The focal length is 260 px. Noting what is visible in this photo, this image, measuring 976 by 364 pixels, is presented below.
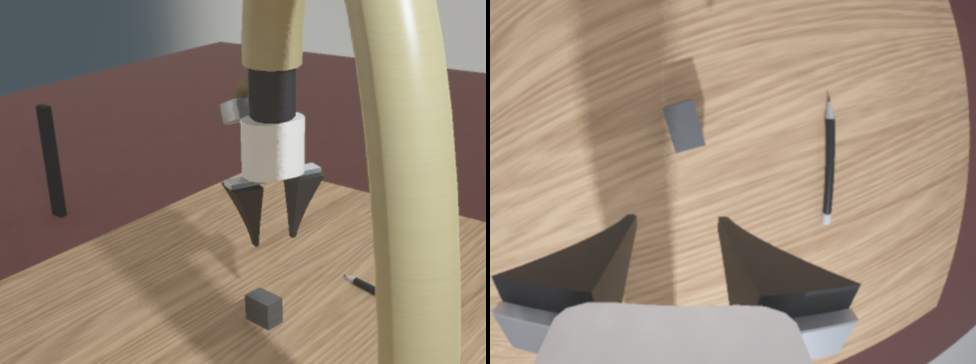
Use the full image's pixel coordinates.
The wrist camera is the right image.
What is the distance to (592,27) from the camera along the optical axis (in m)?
0.180

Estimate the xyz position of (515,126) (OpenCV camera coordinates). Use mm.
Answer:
(-212, -59, 192)

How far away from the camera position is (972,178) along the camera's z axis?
58.27 inches

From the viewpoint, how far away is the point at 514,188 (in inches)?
8.36

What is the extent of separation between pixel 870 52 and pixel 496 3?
0.390 metres

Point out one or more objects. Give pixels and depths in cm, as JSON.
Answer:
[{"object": "pen", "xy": [828, 163], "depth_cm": 25.2}, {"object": "block", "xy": [685, 125], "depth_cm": 19.5}]

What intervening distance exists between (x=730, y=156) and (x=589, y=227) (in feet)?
0.537

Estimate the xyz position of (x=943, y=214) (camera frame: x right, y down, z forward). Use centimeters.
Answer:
(34.3, 4.7, 33.0)

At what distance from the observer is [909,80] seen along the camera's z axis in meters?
0.247

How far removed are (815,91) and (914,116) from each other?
0.146m

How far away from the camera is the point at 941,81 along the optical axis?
10.01 inches

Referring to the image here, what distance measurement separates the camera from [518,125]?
0.193m

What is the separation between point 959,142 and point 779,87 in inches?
12.12

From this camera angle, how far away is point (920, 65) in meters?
0.242

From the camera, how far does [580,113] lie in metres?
0.204
